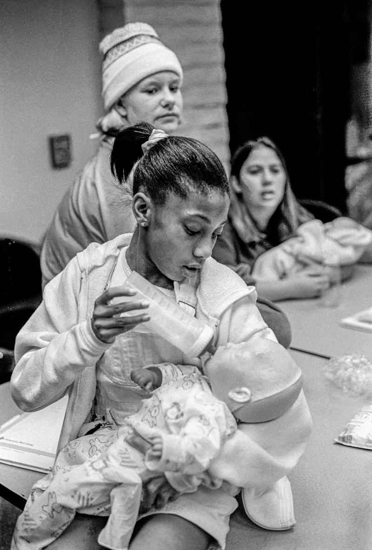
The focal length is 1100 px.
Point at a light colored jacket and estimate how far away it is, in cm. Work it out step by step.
Position in the image: (78, 353)
Opposite edges: (35, 313), (309, 425)
Apparent size = √((309 − 35)² + (425 − 313)²) = 296 px
Actual size ≈ 42.1 cm
Depth = focal length × actual size ÷ apparent size = 1100 × 42.1 ÷ 296 = 156.5 cm
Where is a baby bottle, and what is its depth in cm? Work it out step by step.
Position in the image: (171, 318)
Opposite edges: (129, 276), (203, 350)
Apparent size = √((203 − 129)² + (350 − 276)²) = 105 px
Actual size ≈ 14.3 cm
Depth = focal length × actual size ÷ apparent size = 1100 × 14.3 ÷ 105 = 149.8 cm
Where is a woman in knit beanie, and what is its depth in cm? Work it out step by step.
Position in the image: (124, 104)
Opposite edges: (43, 286), (155, 31)
Apparent size = √((155 − 43)² + (286 − 31)²) = 279 px
Actual size ≈ 54.3 cm
Depth = focal length × actual size ÷ apparent size = 1100 × 54.3 ÷ 279 = 214.1 cm
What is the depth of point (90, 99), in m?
2.629
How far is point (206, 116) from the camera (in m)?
2.856
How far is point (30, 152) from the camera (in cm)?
250.7
